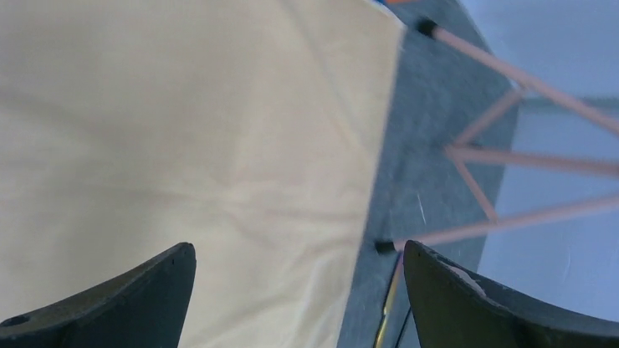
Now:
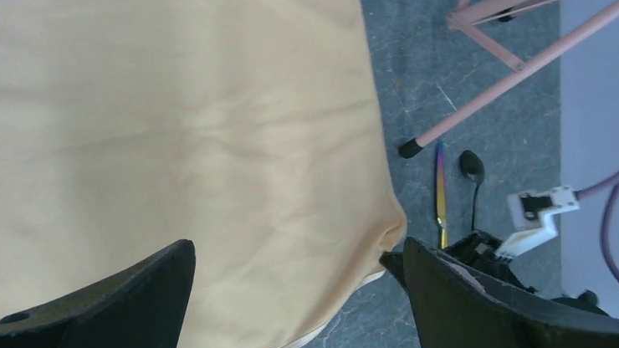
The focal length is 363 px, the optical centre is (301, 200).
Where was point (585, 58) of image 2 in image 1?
[515, 199]
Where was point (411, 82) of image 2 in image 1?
[402, 189]
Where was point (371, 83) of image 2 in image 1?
[376, 183]
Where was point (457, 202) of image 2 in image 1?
[400, 296]
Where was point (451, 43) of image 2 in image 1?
[437, 164]
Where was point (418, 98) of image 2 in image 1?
[403, 203]
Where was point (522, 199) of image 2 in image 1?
hidden
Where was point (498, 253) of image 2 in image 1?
out of view
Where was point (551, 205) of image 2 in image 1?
out of view
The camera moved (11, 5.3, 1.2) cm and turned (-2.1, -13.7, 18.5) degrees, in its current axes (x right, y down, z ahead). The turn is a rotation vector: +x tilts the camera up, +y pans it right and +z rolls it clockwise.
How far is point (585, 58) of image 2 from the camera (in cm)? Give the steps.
In image 1: (515, 199)
Lens distortion: small
Without the rotation = (515, 199) rotated by (2.1, 13.7, -18.5) degrees = (637, 87)
Shift in x = 637 − 585 = 52 px
Pixels from centre = 637 − 301 = 336 px
Depth = (focal length × move right − pixels from centre × move ahead) / shift = (363 × 11 − 336 × 1.2) / 52 = (3993 − 403.2) / 52 = 3589.8 / 52 = 69.0 cm
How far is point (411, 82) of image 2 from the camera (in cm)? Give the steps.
In image 1: (402, 189)
Lens distortion: small
Without the rotation = (402, 189) rotated by (2.1, 13.7, -18.5) degrees = (491, 124)
Shift in x = 491 − 411 = 80 px
Pixels from centre = 491 − 301 = 190 px
Depth = (focal length × move right − pixels from centre × move ahead) / shift = (363 × 11 − 190 × 1.2) / 80 = (3993 − 228) / 80 = 3765 / 80 = 47.1 cm
